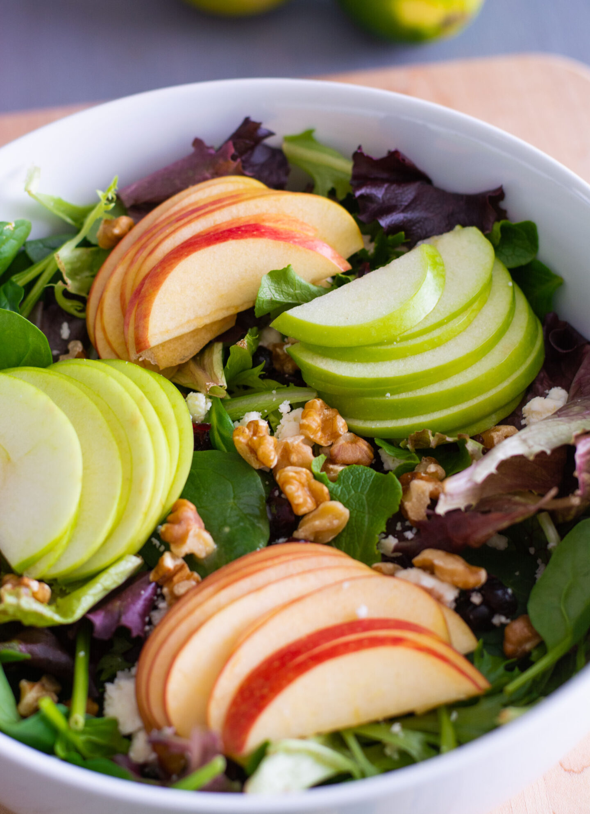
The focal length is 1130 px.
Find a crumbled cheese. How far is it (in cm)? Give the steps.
Position in the image: (123, 702)
Edge pixels: (119, 671), (128, 734)
Size in pixels = sqrt((128 - 119)**2 + (734 - 671)**2) = 64 px
Physical size ~ 1.8 cm
Depth = focal length * physical size / size in pixels = 1130 * 1.8 / 64 = 31.8 cm
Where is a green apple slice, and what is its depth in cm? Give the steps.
Position in the image: (416, 363)
Edge pixels: (310, 386), (512, 316)
Size in pixels = sqrt((512 - 310)**2 + (386 - 316)**2) = 214 px
Physical size ~ 7.0 cm
Depth = focal length * physical size / size in pixels = 1130 * 7.0 / 214 = 37.0 cm
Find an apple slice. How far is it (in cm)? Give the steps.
Position in the image: (345, 682)
Edge pixels: (228, 711), (460, 655)
Size in pixels = sqrt((460 - 228)**2 + (711 - 655)**2) = 239 px
Physical size ~ 6.3 cm
Depth = focal length * physical size / size in pixels = 1130 * 6.3 / 239 = 29.8 cm
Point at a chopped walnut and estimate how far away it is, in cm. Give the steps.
Position in the image: (451, 568)
Edge pixels: (414, 557), (484, 581)
Size in pixels = sqrt((484 - 414)**2 + (581 - 557)**2) = 74 px
Physical size ~ 2.2 cm
Depth = focal length * physical size / size in pixels = 1130 * 2.2 / 74 = 33.6 cm
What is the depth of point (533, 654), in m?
0.322
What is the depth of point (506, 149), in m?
0.397
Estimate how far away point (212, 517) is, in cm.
34.9
